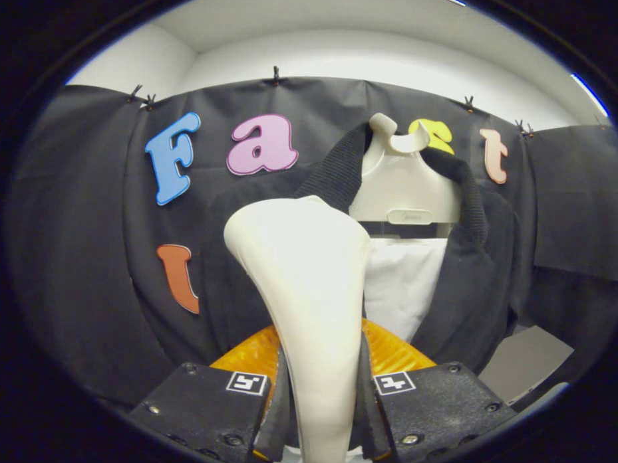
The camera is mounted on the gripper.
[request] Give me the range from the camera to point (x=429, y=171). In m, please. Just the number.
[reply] 0.188
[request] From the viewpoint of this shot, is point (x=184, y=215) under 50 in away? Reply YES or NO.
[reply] YES.
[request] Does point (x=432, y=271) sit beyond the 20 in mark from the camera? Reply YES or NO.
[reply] NO.
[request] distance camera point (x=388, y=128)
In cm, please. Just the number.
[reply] 17.9
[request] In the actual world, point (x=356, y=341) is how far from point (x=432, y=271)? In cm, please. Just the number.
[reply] 12.1
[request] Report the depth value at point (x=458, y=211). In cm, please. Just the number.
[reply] 18.4
